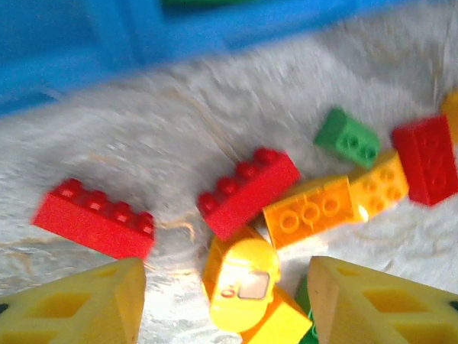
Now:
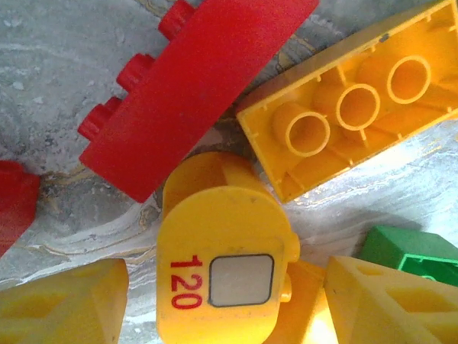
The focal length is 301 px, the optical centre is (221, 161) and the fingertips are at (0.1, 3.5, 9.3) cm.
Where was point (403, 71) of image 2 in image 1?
[329, 202]
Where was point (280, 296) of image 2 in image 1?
[268, 298]
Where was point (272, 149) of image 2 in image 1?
[274, 225]
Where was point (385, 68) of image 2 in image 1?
[322, 199]
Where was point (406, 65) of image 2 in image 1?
[330, 199]
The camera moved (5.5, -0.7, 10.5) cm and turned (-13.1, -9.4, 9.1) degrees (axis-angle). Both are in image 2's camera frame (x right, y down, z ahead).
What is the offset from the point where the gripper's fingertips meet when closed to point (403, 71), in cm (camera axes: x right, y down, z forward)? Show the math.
In image 1: (329, 202)
Lens distortion: small
Corrected for the turn = (329, 202) rotated by (13.1, 9.4, -9.1) degrees = (389, 110)
Parallax in y = 110 - 71 = 39 px
Pixels from centre = 110 - 161 = -51 px
Depth = (focal length * move down - pixels from centre * move ahead) / parallax = (301 * (-0.7) - (-51) * 10.5) / 39 = (-210.7 - (-535.5)) / 39 = 324.8 / 39 = 8.3 cm
Right of the camera = (x - centre x) * depth / focal length = (403 - 221) * 8.3 / 301 = 5.0 cm
Down from the camera = (y - centre y) * depth / focal length = (71 - 161) * 8.3 / 301 = -2.5 cm
From the fingertips = (right, down, depth) - fingertips = (5.0, -2.5, 8.3) - (0.1, 3.5, 9.3) = (4.9, -6.0, -1.0) cm
Between the fingers? no
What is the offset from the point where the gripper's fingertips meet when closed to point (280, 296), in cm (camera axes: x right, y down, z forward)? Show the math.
In image 1: (268, 298)
Lens distortion: small
Corrected for the turn = (268, 298) rotated by (13.1, 9.4, -9.1) degrees = (331, 213)
Parallax in y = 213 - 296 = -83 px
Pixels from centre = 213 - 161 = 52 px
Depth = (focal length * move down - pixels from centre * move ahead) / parallax = (301 * (-0.7) - 52 * 10.5) / (-83) = (-210.7 - 546) / (-83) = -756.7 / (-83) = 9.1 cm
Right of the camera = (x - centre x) * depth / focal length = (280 - 221) * 9.1 / 301 = 1.8 cm
Down from the camera = (y - centre y) * depth / focal length = (296 - 161) * 9.1 / 301 = 4.1 cm
From the fingertips = (right, down, depth) - fingertips = (1.8, 4.1, 9.1) - (0.1, 3.5, 9.3) = (1.7, 0.6, -0.2) cm
Between the fingers? yes
